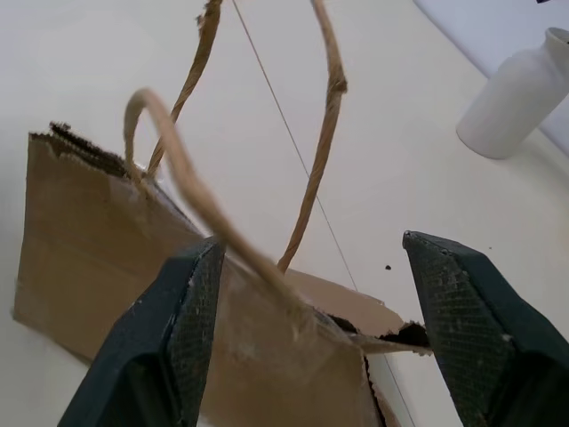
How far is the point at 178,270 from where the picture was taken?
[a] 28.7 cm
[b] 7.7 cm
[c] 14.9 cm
[b] 7.7 cm
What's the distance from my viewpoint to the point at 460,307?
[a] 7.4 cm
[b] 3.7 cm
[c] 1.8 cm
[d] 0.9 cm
[a] 7.4 cm
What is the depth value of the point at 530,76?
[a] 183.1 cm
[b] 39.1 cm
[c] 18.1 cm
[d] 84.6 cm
[b] 39.1 cm
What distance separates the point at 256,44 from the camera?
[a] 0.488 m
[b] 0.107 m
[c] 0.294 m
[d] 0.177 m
[a] 0.488 m
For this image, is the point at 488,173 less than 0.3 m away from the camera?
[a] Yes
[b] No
[b] No
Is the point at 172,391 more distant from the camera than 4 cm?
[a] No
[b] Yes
[b] Yes
